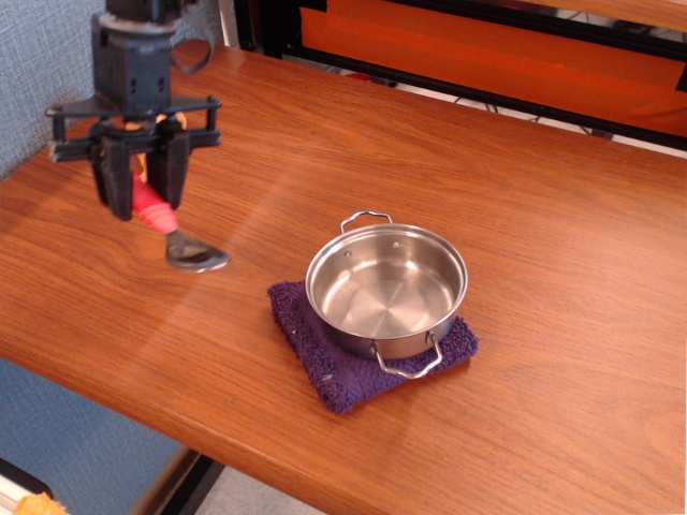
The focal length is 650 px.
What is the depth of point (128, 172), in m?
0.372
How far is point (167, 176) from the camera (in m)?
0.396
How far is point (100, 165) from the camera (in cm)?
37.0
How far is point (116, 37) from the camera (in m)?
0.345
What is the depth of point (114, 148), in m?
0.361
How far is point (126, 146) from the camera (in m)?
0.365
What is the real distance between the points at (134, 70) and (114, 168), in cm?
5.6
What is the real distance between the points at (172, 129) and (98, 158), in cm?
4.6
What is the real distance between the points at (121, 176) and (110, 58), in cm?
6.5
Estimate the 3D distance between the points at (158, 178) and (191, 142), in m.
0.037
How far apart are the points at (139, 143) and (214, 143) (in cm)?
4.9
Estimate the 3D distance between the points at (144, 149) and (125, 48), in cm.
6.0
